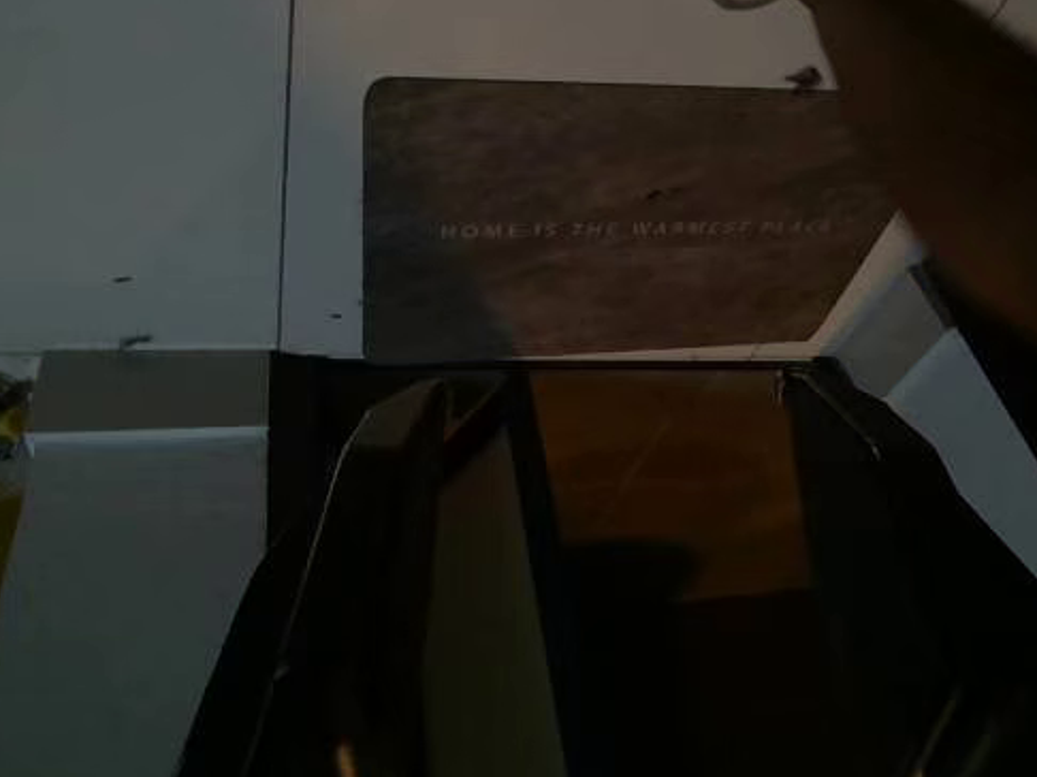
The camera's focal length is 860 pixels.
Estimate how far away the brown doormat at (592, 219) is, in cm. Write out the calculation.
Actual size ≈ 51.4 cm
Opposite edges: (365, 219), (888, 219)
Size in the image = 888 - 365 = 523 px
Distance from the camera = focal length · actual size / size in the image = 860 · 51.4 / 523 = 84.5 cm
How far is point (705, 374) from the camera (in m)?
1.040
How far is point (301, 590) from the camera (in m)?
0.072
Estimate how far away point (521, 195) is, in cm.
76.6
